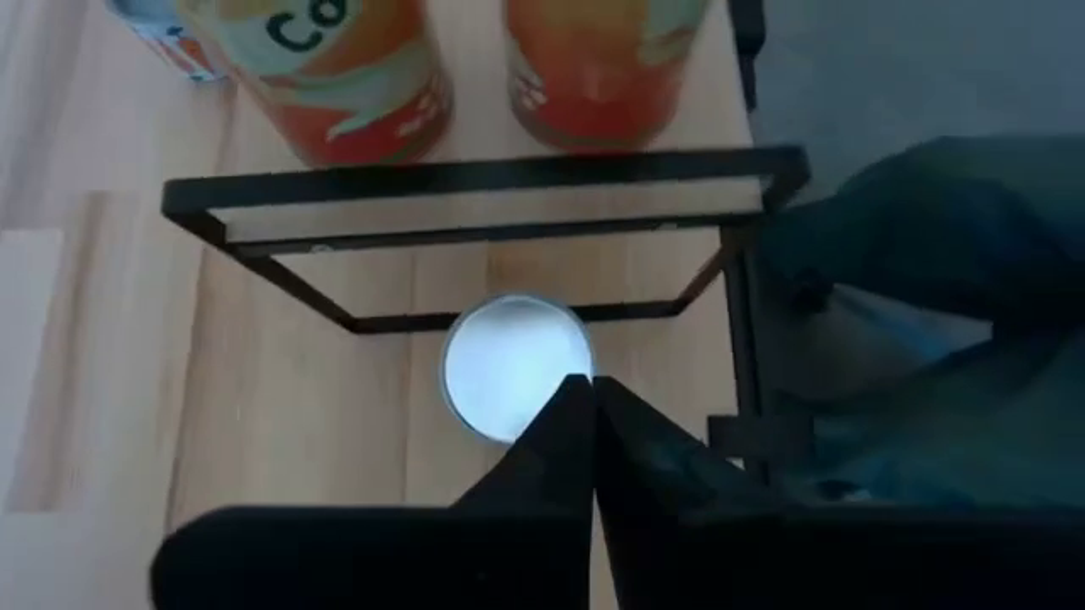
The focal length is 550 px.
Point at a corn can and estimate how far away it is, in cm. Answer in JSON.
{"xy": [597, 49], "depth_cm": 14.8}
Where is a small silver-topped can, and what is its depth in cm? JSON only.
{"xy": [160, 24], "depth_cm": 33.6}
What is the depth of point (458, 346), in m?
0.236
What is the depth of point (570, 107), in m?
0.173
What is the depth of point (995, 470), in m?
0.514
